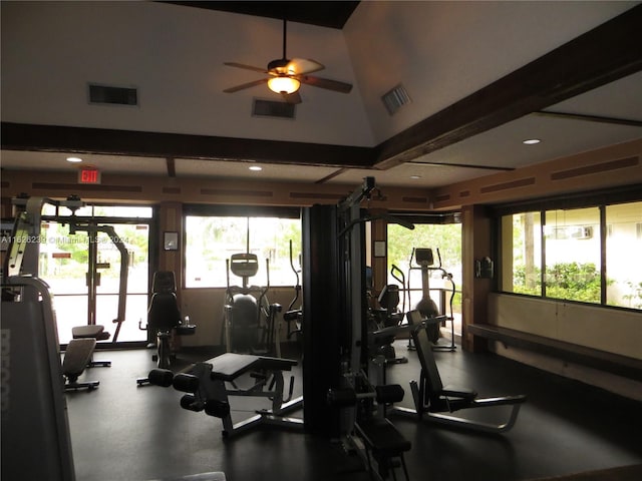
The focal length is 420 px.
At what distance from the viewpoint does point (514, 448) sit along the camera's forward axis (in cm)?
326

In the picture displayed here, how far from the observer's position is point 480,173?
577cm

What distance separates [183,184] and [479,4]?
478cm

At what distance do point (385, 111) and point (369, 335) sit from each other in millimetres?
2092

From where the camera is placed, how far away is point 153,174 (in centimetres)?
598

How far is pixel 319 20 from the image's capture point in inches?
136

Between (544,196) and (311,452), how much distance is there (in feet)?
14.3

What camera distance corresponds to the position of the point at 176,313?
562cm

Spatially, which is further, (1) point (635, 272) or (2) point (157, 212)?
(2) point (157, 212)

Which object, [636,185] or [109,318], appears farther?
[109,318]

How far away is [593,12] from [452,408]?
2.95 m

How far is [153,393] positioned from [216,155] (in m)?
2.62

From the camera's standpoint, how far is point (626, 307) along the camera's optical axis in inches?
177

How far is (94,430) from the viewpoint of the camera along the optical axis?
3572mm

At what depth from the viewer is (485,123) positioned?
3125mm

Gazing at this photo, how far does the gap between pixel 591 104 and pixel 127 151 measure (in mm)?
3878

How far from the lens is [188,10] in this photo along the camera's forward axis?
3.25 metres

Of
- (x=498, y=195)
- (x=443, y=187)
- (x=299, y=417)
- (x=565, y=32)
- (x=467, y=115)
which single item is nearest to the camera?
(x=565, y=32)

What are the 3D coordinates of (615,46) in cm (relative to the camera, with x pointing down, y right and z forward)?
(-95, 144, 207)

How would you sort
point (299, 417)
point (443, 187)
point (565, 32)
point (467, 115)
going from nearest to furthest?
point (565, 32), point (467, 115), point (299, 417), point (443, 187)

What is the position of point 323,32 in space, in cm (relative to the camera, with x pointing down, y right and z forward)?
(-174, 2, 354)

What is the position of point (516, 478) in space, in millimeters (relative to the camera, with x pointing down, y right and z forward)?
(1595, 1306, 2828)

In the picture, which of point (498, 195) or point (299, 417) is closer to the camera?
point (299, 417)
